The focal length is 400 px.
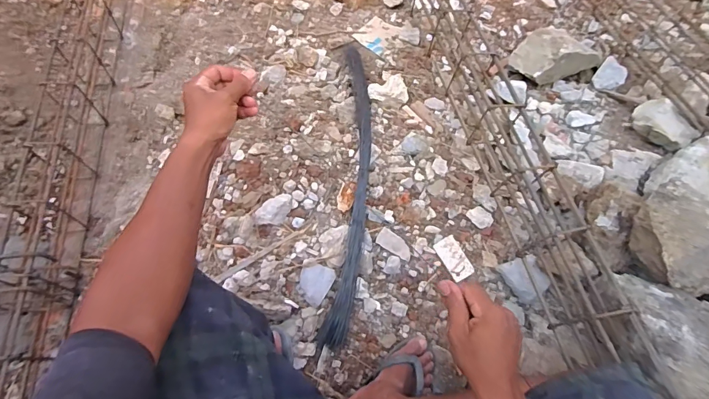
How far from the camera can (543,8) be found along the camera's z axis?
4.273 feet

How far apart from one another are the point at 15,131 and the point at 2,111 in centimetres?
5.5

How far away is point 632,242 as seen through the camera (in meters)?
0.841

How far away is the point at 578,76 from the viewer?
4.021 ft

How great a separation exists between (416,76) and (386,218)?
502 millimetres

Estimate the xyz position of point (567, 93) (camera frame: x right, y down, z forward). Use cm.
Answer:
(62.7, -31.0, 118.5)

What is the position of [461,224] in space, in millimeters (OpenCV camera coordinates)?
(252, 58, 944)

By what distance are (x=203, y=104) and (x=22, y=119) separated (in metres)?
0.918

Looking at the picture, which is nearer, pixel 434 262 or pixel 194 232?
pixel 194 232

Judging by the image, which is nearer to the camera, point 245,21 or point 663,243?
point 663,243

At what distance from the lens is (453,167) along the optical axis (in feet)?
3.280

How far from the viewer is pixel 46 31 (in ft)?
3.966

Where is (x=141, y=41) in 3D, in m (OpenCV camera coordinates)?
(-0.682, -0.505, 1.291)

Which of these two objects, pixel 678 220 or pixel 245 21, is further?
pixel 245 21

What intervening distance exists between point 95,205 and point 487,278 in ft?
3.293

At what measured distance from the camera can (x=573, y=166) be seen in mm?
1050

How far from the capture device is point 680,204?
0.762 m

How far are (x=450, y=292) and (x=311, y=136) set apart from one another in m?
0.614

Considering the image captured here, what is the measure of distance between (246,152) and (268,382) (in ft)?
1.990

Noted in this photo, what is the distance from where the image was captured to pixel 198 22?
49.32 inches

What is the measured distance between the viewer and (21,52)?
1.167m

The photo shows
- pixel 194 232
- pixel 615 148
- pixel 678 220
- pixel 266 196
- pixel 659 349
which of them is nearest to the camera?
pixel 194 232

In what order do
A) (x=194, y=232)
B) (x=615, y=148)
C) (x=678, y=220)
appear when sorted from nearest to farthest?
(x=194, y=232) < (x=678, y=220) < (x=615, y=148)
